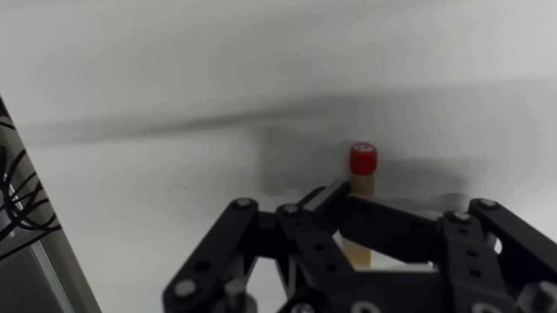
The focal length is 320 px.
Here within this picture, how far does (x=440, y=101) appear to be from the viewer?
13.8cm

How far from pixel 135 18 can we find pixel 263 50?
0.062 meters

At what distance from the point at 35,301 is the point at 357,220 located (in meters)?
1.848

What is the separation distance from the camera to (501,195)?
150 mm

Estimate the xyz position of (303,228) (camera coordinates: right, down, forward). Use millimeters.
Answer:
(9, 25, 113)

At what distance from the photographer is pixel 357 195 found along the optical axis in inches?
5.99

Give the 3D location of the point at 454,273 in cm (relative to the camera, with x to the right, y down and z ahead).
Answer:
(4.6, 3.1, 8.4)

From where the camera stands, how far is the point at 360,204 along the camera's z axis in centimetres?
13.8

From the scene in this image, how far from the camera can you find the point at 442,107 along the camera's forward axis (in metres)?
0.139

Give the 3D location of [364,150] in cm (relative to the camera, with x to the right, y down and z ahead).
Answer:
(4.0, -0.3, 14.8)

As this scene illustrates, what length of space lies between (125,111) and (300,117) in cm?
9.4

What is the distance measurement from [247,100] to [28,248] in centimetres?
171.6

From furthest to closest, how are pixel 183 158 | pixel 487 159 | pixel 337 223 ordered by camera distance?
pixel 183 158, pixel 487 159, pixel 337 223

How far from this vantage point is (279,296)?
191 millimetres

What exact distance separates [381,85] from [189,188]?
4.59 inches

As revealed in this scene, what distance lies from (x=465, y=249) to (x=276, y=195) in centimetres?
9.7

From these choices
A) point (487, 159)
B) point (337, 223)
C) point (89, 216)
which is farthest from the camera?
point (89, 216)

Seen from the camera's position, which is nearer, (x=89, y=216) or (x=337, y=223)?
(x=337, y=223)

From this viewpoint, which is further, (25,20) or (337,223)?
(25,20)

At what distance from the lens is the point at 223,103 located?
0.157 meters

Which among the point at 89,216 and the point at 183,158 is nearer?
the point at 183,158

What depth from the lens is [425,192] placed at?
6.16 inches

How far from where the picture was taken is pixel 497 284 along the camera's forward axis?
80 millimetres
